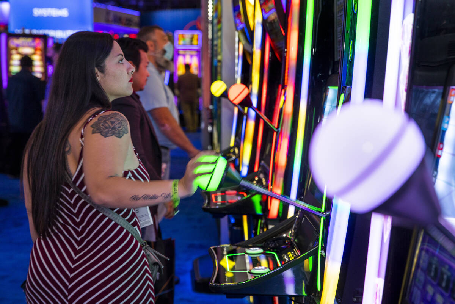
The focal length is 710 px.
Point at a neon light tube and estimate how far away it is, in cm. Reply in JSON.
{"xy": [263, 100], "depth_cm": 336.0}
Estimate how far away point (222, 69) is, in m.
4.349
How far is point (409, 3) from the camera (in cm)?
191.1
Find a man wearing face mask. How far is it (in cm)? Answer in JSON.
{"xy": [162, 96], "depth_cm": 367.1}
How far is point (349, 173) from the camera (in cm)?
177.2
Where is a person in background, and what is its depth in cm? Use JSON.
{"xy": [141, 123], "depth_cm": 314.4}
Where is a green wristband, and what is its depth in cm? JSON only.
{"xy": [175, 193], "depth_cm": 225.8}
